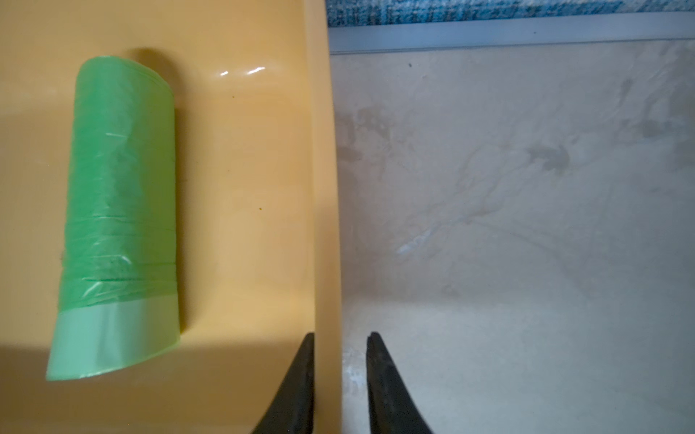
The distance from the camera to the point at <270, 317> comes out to 14 cm.
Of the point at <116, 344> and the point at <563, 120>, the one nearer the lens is the point at <116, 344>.
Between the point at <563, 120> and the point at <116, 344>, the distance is 27 cm.
